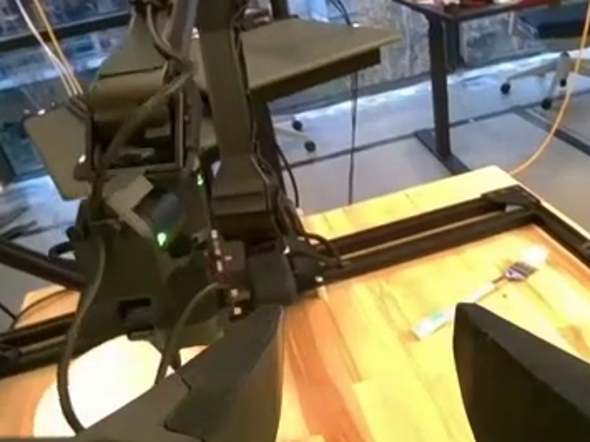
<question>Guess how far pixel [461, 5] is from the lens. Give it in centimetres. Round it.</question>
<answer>233</answer>
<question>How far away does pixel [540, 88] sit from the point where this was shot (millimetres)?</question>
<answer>3464</answer>
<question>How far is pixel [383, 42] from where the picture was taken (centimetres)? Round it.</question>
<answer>121</answer>
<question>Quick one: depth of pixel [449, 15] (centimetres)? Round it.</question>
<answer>225</answer>
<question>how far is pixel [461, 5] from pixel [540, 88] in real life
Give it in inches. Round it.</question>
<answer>57</answer>
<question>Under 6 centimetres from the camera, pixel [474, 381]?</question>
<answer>Nope</answer>
